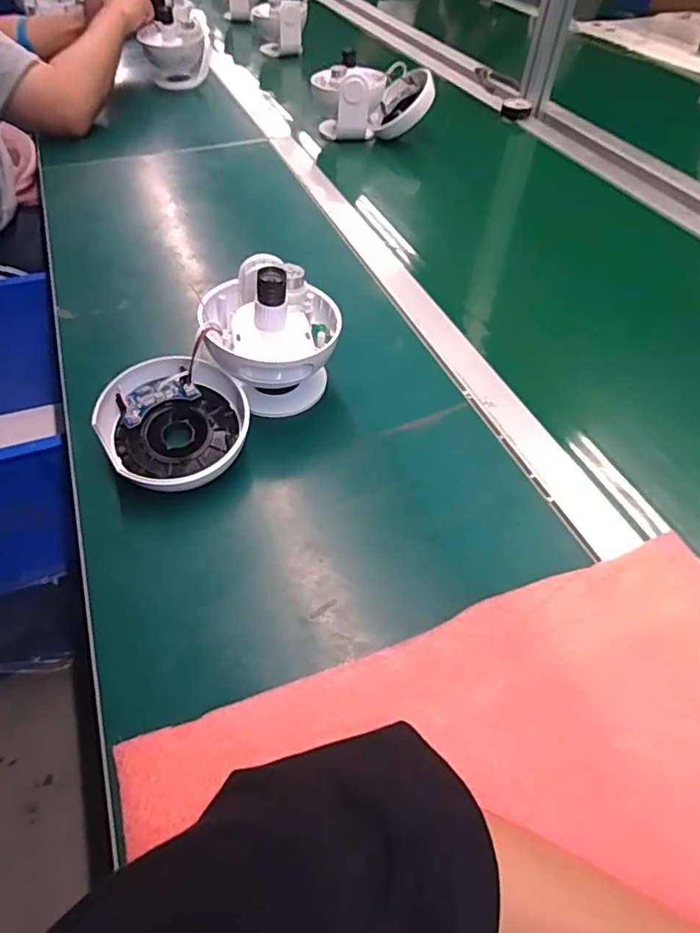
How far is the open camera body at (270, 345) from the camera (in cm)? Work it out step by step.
Endpoints: (219, 284), (319, 401)
True size ≈ 13.4 cm
Size in pixels = √((319 − 219)² + (401 − 284)²) = 154 px
Focal length ≈ 550 px
Distance = focal length × true size ÷ size in pixels = 550 × 13.4 ÷ 154 = 47.9 cm
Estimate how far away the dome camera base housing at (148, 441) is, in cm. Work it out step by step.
Endpoints: (91, 424), (250, 424)
True size ≈ 12.8 cm
Size in pixels = 250 − 91 = 159 px
Distance = focal length × true size ÷ size in pixels = 550 × 12.8 ÷ 159 = 44.3 cm
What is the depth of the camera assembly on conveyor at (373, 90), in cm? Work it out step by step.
Endpoints: (313, 89), (435, 89)
True size ≈ 20.0 cm
Size in pixels = 435 − 313 = 122 px
Distance = focal length × true size ÷ size in pixels = 550 × 20.0 ÷ 122 = 90.2 cm
